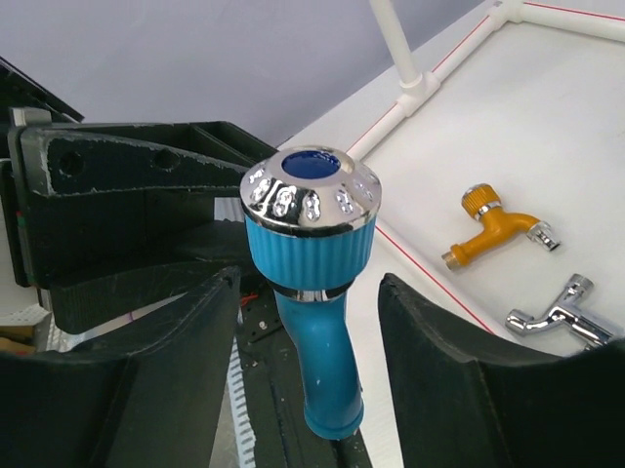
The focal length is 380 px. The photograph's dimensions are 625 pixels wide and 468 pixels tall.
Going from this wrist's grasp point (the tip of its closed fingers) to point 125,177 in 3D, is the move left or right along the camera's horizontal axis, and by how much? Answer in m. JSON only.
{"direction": "left", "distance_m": 0.068}

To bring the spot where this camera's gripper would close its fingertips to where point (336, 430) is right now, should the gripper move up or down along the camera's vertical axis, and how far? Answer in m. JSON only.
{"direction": "down", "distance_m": 0.047}

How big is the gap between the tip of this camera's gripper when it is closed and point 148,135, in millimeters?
101

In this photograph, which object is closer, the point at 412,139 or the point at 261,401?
the point at 261,401

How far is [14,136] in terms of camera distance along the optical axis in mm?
126

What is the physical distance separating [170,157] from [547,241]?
0.384 metres

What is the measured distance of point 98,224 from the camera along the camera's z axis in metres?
0.146

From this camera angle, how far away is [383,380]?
429 millimetres

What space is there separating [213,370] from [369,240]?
60 millimetres

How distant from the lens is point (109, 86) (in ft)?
2.034

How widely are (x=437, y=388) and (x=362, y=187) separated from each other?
0.162 ft

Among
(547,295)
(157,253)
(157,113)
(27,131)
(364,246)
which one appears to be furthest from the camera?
(157,113)

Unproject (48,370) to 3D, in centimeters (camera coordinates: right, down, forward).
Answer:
(-3.2, 1.6, 4.5)

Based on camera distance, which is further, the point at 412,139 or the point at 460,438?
the point at 412,139

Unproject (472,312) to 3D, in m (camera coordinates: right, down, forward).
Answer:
(0.163, 0.082, 0.394)

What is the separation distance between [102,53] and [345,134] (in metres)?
0.398

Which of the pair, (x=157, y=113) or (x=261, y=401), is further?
(x=157, y=113)

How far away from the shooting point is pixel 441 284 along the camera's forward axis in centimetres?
42.2

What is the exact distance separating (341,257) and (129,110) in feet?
2.248

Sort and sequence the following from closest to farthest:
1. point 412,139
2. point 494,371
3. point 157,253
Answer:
1. point 494,371
2. point 157,253
3. point 412,139

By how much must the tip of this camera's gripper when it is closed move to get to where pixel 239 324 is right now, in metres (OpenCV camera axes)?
(-0.106, 0.114, 0.408)

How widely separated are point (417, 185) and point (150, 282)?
1.391 ft

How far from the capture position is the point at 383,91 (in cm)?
64.2

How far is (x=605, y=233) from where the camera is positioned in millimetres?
378

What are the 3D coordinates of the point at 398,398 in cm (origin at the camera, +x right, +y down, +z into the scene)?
(2.5, 4.8, 11.0)

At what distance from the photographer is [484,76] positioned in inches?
21.51

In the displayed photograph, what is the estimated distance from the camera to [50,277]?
14.0 cm
